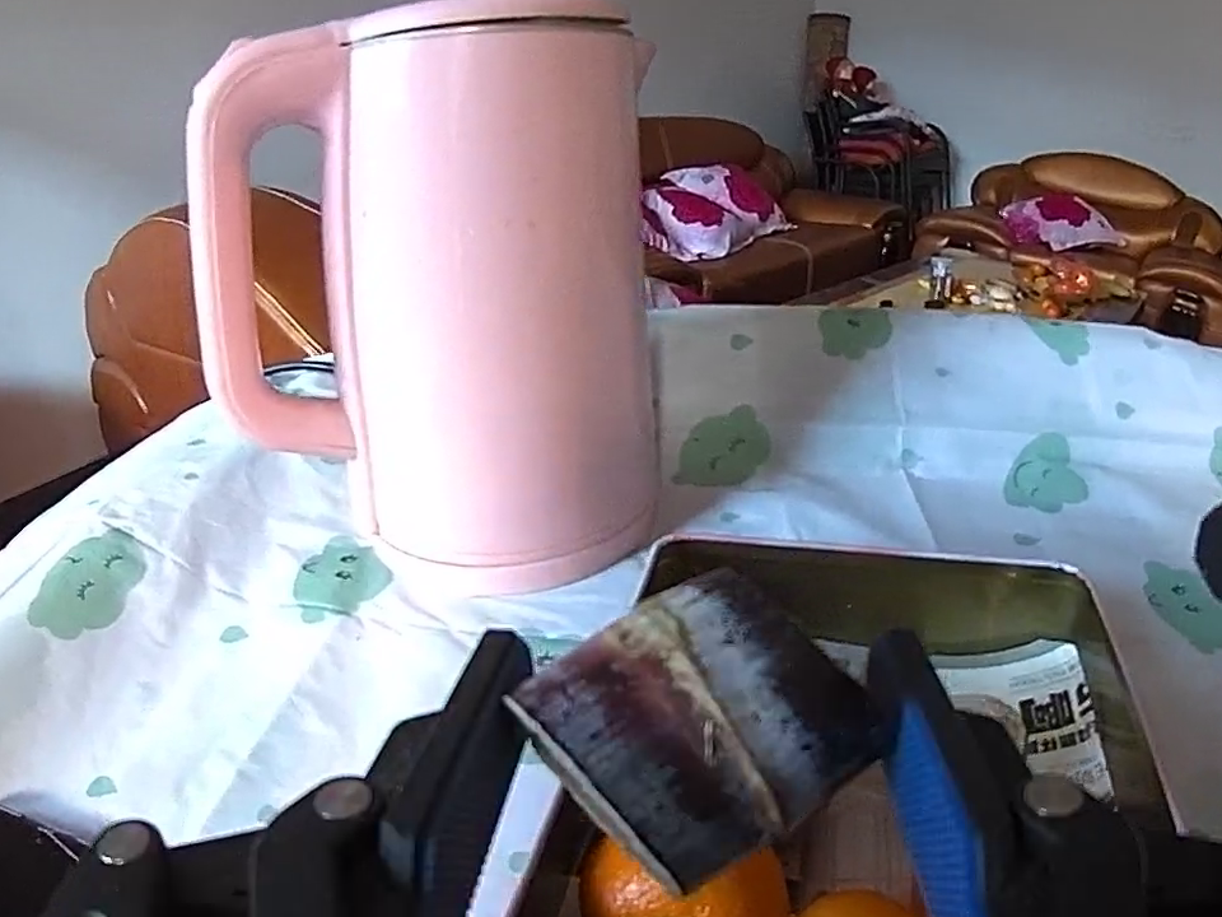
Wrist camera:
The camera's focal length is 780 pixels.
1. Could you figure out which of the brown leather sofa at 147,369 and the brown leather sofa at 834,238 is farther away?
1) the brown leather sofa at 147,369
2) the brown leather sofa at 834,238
2)
